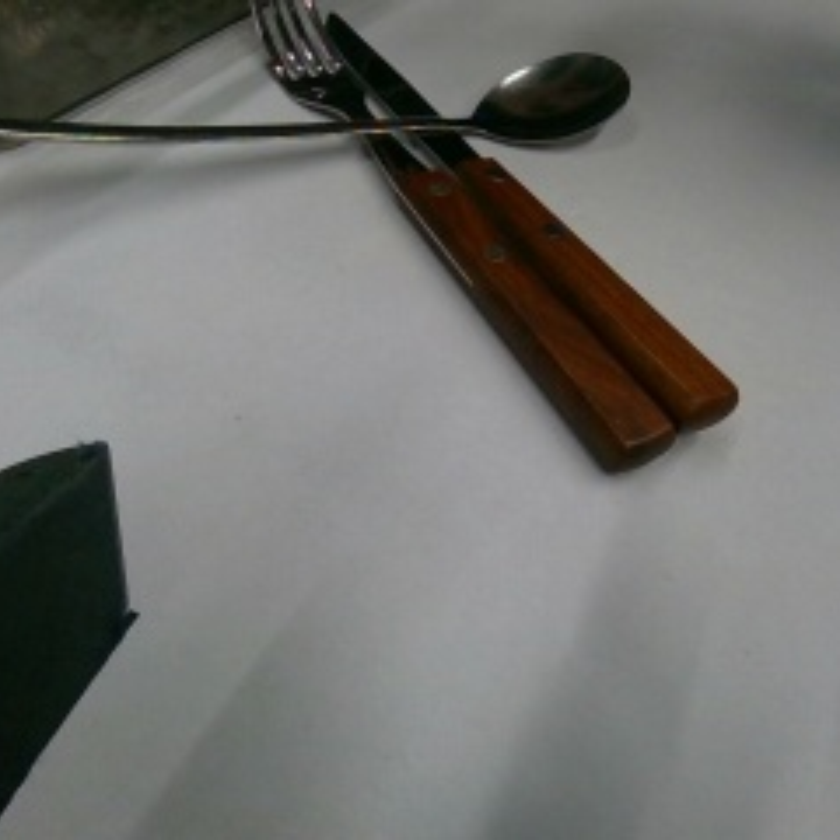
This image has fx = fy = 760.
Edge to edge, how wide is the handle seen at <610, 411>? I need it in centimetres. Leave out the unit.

1.5

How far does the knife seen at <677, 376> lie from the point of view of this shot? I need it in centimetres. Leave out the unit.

15.7

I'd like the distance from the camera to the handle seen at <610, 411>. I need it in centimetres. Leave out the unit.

15.4

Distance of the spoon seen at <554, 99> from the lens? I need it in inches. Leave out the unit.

9.1

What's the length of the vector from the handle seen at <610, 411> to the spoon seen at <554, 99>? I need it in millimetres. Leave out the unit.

122

